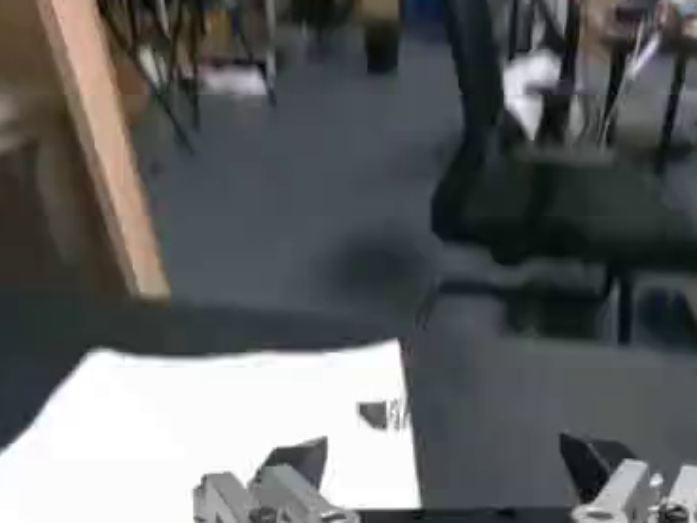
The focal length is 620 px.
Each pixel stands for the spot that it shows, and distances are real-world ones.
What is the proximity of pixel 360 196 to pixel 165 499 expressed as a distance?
8.833 feet

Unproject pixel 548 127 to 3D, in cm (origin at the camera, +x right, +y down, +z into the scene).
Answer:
(54.4, -36.2, 164.8)

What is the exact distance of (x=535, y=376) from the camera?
343mm

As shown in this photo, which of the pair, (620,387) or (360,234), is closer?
(620,387)

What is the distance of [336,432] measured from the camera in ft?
1.021

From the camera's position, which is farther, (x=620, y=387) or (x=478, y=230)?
(x=478, y=230)

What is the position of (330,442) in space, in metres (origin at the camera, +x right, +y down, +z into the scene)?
(-0.008, 0.090, 0.306)

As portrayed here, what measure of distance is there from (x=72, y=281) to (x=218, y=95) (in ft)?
11.897

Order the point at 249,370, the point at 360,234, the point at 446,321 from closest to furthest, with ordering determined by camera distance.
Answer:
the point at 249,370
the point at 446,321
the point at 360,234

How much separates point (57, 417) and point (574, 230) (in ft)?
3.883

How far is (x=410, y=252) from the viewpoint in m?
2.408

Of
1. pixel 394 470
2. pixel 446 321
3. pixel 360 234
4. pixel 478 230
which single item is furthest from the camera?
pixel 360 234

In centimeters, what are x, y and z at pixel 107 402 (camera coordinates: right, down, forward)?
(-12.9, 7.6, 34.2)

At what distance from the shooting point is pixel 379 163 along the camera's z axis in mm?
3305

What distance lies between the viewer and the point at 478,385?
0.339 m

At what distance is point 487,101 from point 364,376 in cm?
113.1

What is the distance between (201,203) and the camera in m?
2.883

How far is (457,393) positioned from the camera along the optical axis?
1.093 ft

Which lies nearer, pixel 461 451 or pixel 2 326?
pixel 461 451

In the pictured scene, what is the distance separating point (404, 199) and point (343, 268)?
2.274ft

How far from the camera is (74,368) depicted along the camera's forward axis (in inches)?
14.67

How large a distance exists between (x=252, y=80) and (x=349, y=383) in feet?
15.458

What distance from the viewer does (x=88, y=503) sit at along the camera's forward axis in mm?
280
